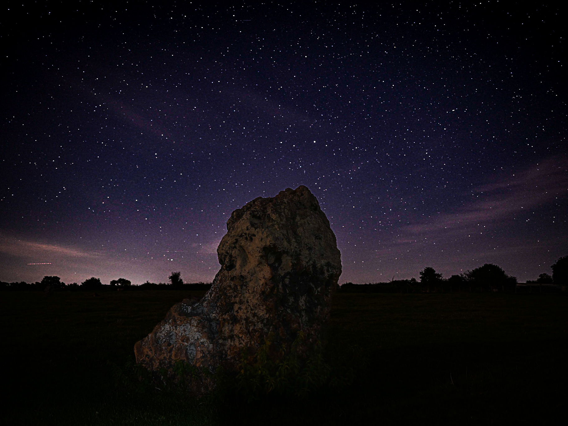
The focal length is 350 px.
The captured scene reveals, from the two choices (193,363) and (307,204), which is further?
(307,204)

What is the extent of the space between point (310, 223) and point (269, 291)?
2.10 m

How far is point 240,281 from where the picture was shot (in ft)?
28.3

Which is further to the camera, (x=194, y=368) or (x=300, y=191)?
(x=300, y=191)

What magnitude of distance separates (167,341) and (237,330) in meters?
1.82

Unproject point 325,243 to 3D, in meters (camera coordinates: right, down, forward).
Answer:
(1.10, 0.79, 9.11)

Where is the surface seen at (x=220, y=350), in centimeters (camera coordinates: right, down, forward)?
(-151, 327, 822)

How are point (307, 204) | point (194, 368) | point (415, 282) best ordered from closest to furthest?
point (194, 368) → point (307, 204) → point (415, 282)

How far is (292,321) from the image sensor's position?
828 cm

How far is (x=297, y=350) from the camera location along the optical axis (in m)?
8.02

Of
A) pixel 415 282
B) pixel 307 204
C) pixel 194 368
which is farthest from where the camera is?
pixel 415 282

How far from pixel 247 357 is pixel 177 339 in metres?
1.89

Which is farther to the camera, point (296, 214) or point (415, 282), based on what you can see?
point (415, 282)

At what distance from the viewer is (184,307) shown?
910 centimetres

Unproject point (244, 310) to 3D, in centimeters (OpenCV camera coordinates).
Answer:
(-96, 234, 835)

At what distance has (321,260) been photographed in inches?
347

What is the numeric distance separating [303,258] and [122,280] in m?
78.9

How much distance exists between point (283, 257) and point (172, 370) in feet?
12.3

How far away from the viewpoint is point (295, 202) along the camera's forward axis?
31.4ft

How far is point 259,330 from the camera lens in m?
8.09

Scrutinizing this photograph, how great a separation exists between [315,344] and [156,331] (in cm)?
400

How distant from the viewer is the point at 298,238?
29.1 ft

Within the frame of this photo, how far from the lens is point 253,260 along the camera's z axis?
8.62 m
